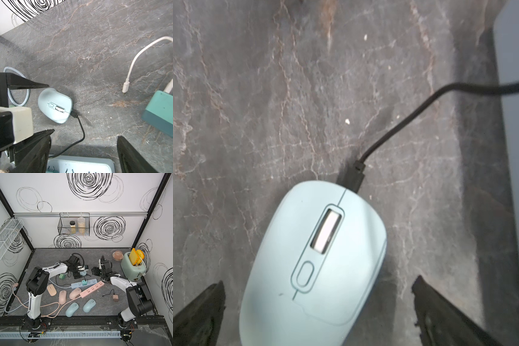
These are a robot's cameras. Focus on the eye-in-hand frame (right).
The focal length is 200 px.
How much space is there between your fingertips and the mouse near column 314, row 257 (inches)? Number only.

0.6

